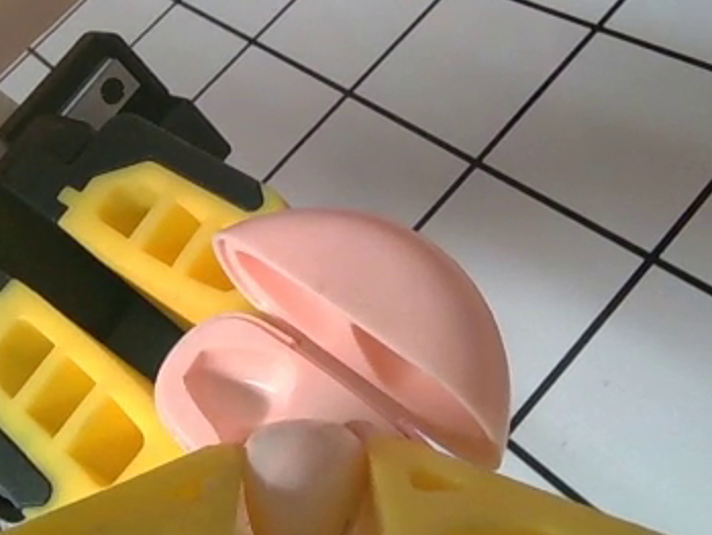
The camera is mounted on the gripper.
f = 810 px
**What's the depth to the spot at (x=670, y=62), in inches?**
15.8

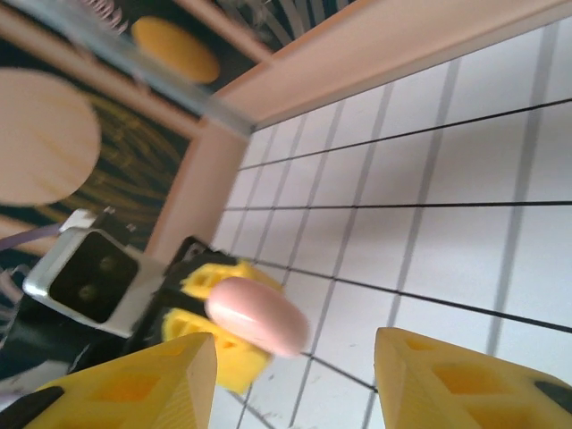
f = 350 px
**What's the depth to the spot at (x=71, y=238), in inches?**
7.3

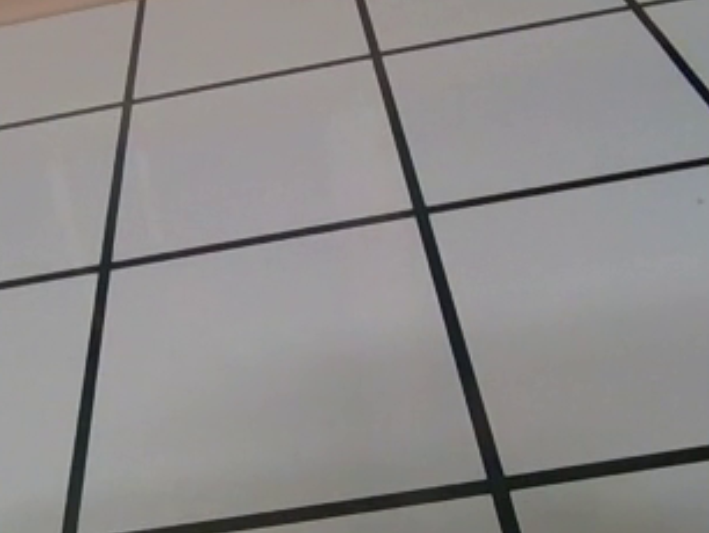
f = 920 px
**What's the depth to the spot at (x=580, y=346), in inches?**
9.3

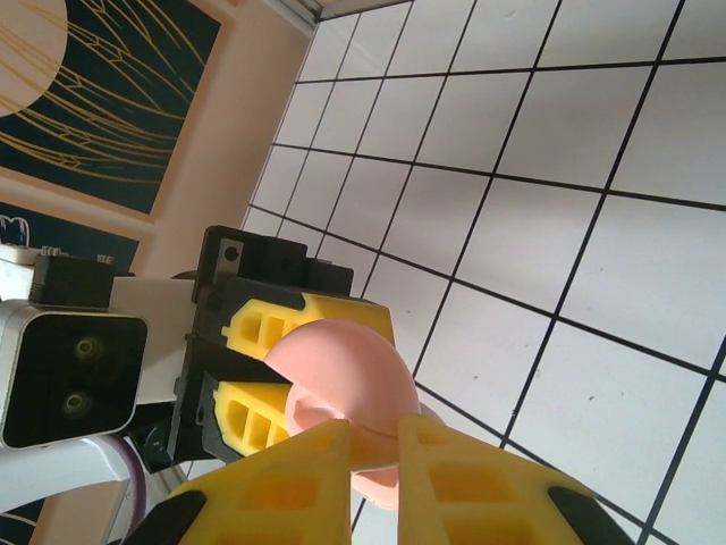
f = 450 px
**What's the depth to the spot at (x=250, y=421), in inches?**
5.9

